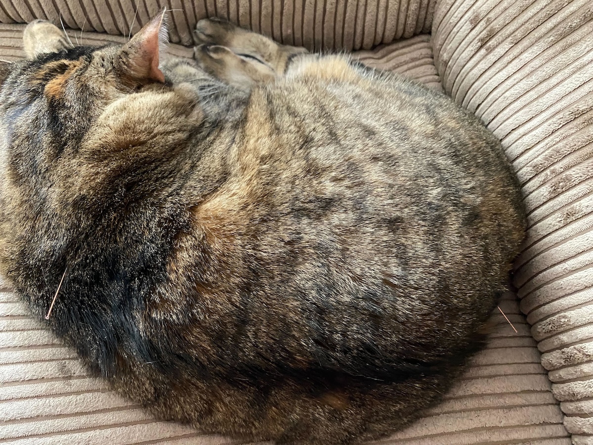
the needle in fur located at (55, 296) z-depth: 0.348 metres
